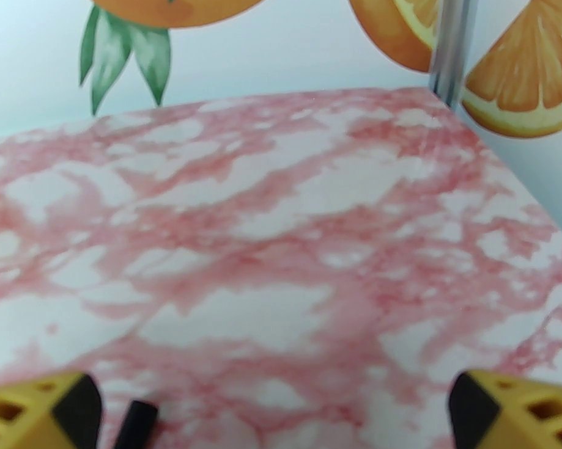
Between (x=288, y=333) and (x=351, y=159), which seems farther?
(x=351, y=159)

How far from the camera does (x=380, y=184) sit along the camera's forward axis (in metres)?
0.317

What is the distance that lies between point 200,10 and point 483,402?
1.358ft

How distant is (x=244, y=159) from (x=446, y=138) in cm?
19.8

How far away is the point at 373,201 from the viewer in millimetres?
302

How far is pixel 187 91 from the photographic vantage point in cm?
43.0

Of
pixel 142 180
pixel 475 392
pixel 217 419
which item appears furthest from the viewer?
pixel 142 180

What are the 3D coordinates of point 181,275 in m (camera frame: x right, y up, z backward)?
(-0.061, -0.032, -0.248)

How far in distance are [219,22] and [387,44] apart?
7.77 inches

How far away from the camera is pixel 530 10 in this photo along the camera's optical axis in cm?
30.3

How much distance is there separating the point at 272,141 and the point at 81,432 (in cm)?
31.0

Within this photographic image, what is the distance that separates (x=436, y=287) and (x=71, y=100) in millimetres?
416

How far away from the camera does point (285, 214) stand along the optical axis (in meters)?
0.291

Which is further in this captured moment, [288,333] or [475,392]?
[288,333]

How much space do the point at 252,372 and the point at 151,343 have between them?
0.193 ft

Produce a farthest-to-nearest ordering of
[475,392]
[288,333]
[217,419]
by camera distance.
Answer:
[288,333], [217,419], [475,392]

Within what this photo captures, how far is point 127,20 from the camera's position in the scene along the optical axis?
1.186ft

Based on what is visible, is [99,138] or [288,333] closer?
[288,333]

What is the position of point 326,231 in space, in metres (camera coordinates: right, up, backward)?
(0.031, -0.005, -0.279)

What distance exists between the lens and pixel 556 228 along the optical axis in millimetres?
281

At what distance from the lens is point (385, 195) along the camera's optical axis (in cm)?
30.7

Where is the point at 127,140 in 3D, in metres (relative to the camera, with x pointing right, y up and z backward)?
(-0.146, 0.079, -0.363)

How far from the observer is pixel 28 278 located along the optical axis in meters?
0.239
